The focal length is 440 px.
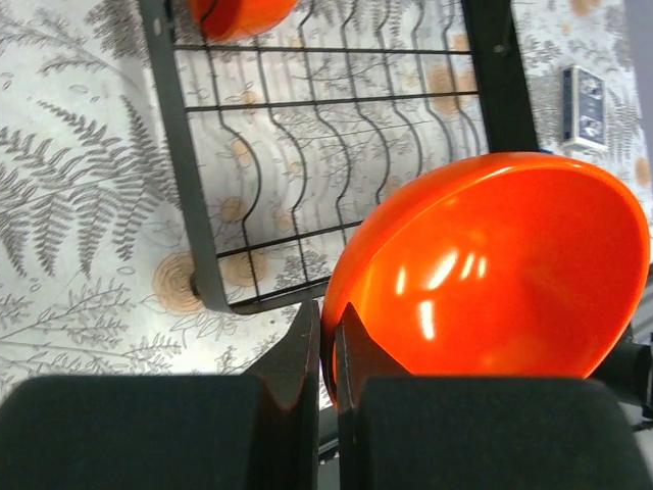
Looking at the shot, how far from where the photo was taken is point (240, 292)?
11.71 inches

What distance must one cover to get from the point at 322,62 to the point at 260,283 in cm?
17.7

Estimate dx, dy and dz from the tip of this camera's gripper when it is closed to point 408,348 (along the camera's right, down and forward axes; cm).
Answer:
(2.9, 1.9, 1.5)

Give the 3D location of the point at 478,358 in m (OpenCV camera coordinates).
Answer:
(0.060, 0.045, 0.170)

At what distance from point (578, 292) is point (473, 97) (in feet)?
1.025

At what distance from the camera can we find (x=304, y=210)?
325 mm

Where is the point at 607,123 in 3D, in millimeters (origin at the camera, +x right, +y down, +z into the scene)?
(358, -155, 545)

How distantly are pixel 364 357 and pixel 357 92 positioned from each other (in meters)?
0.303

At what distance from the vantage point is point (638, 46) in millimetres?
610

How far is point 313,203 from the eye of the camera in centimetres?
33.0

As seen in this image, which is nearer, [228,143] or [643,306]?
[228,143]

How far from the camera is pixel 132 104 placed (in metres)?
0.272

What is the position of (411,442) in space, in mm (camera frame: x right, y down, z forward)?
(6, 14, 31)

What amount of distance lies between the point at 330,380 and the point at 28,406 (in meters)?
0.053

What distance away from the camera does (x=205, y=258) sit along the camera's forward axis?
23.1 cm

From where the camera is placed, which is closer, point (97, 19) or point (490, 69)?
point (97, 19)

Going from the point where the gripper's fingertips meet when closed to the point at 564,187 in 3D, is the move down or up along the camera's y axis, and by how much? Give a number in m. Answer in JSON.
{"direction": "up", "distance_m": 0.038}

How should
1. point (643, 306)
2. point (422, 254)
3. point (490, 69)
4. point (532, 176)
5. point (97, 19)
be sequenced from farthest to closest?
1. point (643, 306)
2. point (490, 69)
3. point (97, 19)
4. point (422, 254)
5. point (532, 176)

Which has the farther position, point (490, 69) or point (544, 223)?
point (490, 69)

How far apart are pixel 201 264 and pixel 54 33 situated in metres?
0.159

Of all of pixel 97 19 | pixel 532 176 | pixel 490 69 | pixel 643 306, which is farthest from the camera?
pixel 643 306

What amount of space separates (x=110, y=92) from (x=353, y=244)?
8.70 inches

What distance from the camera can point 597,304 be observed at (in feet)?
0.509

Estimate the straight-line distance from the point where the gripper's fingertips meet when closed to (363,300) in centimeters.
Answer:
1.1

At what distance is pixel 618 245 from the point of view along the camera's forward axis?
14.1cm

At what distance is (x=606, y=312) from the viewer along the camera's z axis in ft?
0.504

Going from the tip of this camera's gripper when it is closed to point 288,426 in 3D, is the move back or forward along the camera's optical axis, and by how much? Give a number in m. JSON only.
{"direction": "back", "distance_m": 0.104}
